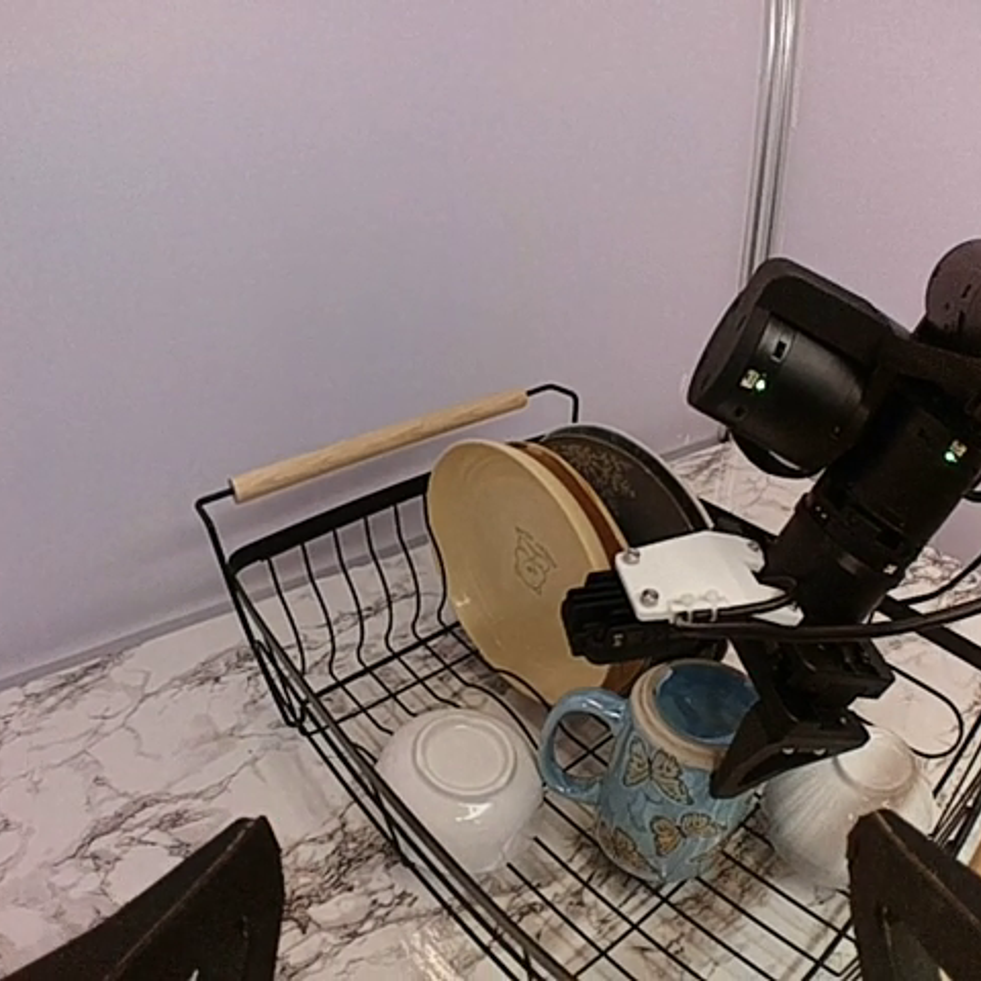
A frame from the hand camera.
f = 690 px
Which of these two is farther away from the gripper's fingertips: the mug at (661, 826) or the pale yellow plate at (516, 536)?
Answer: The pale yellow plate.
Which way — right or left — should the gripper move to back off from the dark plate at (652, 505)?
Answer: Left.
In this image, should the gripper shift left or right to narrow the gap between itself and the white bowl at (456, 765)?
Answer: Left.
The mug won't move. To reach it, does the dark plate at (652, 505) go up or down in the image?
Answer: Down.
